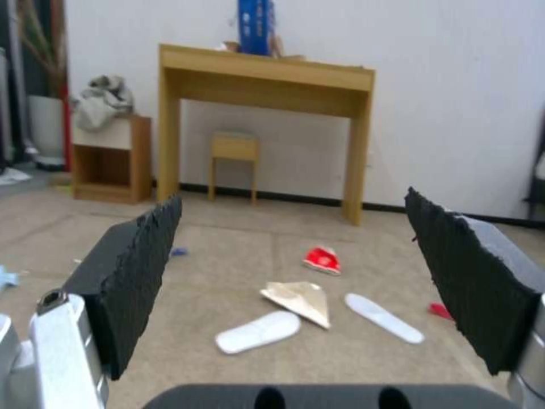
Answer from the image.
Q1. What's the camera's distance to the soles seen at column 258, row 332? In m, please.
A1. It's about 0.811 metres away.

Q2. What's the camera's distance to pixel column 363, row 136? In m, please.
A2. It's about 1.829 metres away.

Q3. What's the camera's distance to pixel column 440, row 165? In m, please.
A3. It's about 2.274 metres away.

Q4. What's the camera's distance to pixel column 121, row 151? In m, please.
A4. It's about 2.020 metres away.

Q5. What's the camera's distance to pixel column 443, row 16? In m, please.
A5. It's about 2.100 metres away.

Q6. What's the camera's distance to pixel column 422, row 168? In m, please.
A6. It's about 2.278 metres away.

